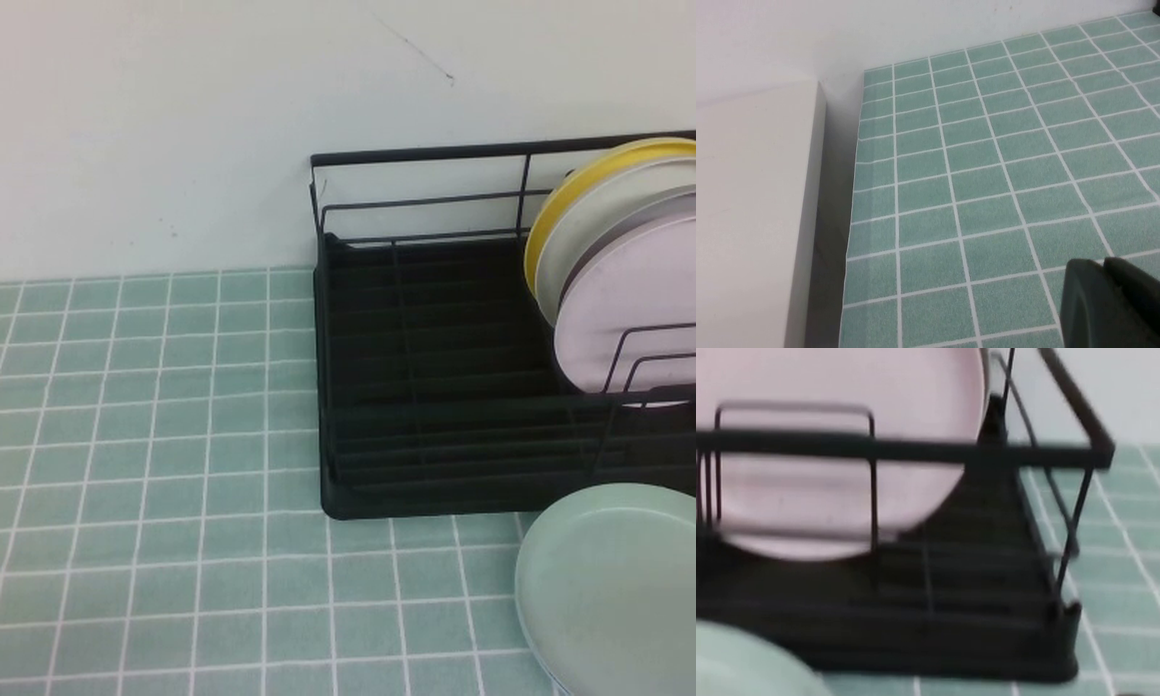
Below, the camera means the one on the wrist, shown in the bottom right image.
1. Can you measure point (771, 496) to the pink plate near (805, 368)? Answer in a sentence.
Going straight from point (771, 496) to the pink plate near (805, 368) covers 0.07 metres.
2. Using depth, how far is point (763, 356) from the dish rack near (836, 446)? Answer in a sentence.
The straight-line distance between point (763, 356) and the dish rack near (836, 446) is 0.12 metres.
3. how far past the dish rack near (836, 446) is point (763, 356), depth-wise
Answer in a sentence.
The difference in camera distance, point (763, 356) minus the dish rack near (836, 446), is 0.09 metres.
4. From this vantage point, how far off is the pink plate near (805, 368)? Answer in a sentence.
The pink plate near (805, 368) lies at roughly 0.39 metres from the camera.
5. If I'm looking through this camera, how far away is point (866, 354)? Answer in a sentence.
From the viewpoint of this photo, point (866, 354) is 0.38 metres away.
6. distance point (866, 354) and point (700, 400)
Answer in a sentence.
The Euclidean distance from point (866, 354) to point (700, 400) measures 0.09 metres.
